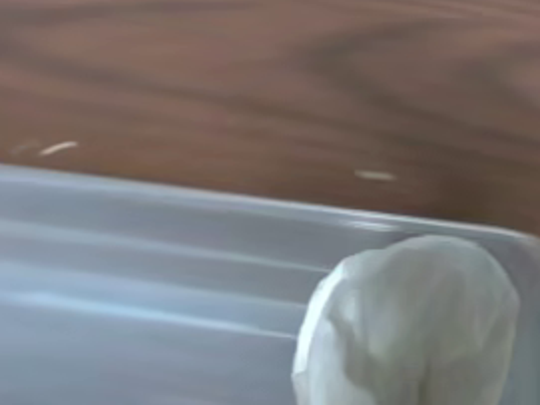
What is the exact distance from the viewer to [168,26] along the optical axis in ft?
1.232

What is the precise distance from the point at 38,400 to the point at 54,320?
35 millimetres

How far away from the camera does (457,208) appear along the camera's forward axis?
0.951 ft

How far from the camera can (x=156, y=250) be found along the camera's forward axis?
0.303 meters

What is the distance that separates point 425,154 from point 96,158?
161 mm

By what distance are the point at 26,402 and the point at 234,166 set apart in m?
0.137

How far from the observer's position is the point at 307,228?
11.69 inches

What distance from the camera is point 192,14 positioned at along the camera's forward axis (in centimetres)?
37.7

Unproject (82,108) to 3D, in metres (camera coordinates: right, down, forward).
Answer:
(-0.095, -0.047, 0.354)

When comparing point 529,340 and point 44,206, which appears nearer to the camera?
point 529,340

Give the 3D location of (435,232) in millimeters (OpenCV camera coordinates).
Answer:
(75, 14, 286)

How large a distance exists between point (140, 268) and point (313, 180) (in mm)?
89

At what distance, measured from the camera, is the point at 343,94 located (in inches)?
13.13

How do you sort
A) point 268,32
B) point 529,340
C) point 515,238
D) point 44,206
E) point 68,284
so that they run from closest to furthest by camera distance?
point 529,340 < point 515,238 < point 68,284 < point 44,206 < point 268,32

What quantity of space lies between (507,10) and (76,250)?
0.831ft

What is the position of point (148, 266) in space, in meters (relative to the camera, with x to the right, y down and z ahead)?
(-0.053, 0.029, 0.299)

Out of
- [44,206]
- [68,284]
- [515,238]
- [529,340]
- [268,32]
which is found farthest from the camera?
[268,32]

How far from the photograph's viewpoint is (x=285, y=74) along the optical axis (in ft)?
1.135

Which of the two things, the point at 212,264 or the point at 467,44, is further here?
the point at 467,44

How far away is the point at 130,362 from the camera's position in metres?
0.277

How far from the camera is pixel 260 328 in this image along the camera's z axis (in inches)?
10.82

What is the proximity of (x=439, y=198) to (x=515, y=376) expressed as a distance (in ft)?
0.296
